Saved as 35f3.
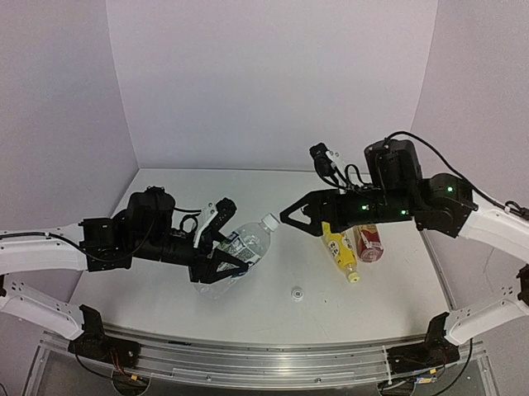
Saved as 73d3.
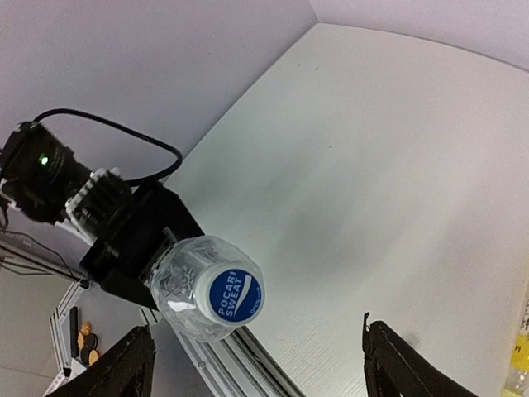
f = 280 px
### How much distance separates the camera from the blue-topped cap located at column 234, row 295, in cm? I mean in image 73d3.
12.1cm

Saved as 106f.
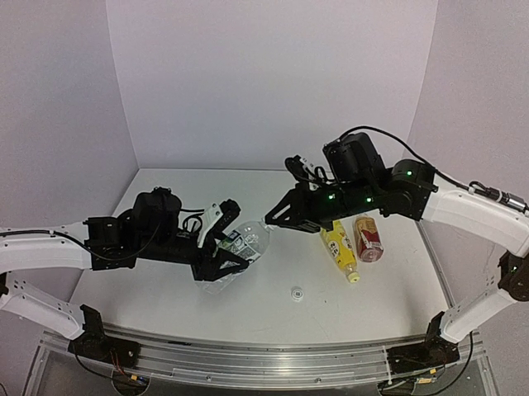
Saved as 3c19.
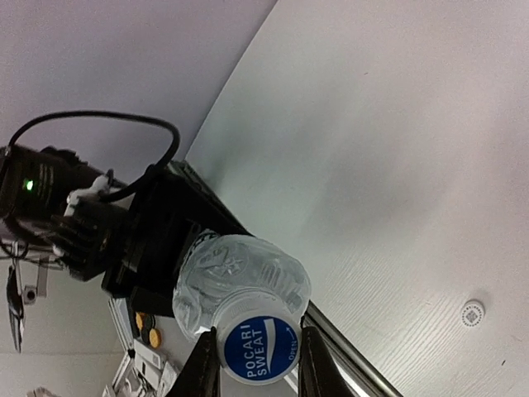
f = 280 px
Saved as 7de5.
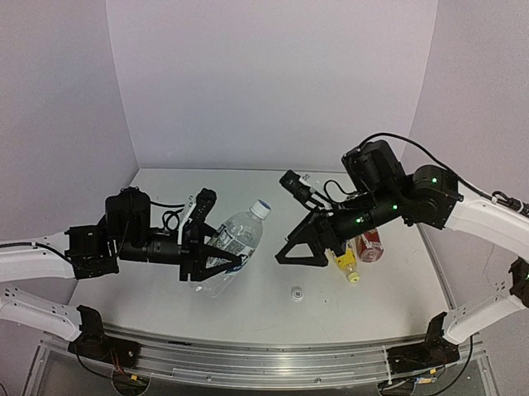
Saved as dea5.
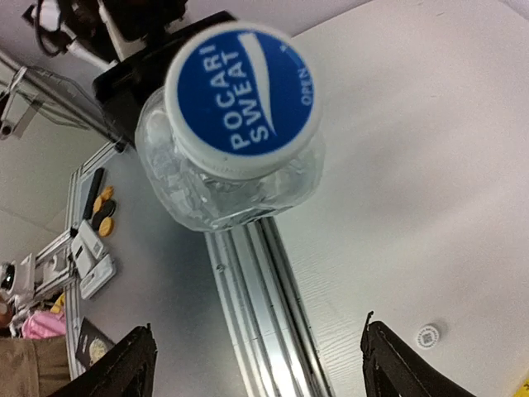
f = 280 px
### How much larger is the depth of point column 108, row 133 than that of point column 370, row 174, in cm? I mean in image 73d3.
14.7cm

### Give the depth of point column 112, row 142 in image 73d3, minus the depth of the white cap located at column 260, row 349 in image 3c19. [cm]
52.0cm

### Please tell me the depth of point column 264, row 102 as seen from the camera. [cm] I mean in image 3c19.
53.9cm

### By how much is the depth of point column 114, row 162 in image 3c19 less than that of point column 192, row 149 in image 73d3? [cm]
13.3cm

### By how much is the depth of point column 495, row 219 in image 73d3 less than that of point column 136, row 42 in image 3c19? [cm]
18.7cm

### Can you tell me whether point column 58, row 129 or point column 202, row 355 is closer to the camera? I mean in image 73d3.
Point column 202, row 355

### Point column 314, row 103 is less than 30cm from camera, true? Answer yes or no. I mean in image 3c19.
No

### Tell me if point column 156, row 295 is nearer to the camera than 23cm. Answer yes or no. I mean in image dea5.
No

